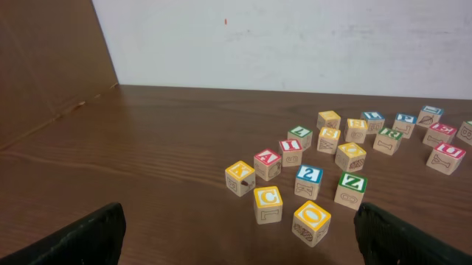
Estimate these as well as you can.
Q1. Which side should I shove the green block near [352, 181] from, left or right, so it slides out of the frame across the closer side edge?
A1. Left.

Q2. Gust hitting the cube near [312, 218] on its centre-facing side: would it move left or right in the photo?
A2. Right.

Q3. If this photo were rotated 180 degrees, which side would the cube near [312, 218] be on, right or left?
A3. Left.

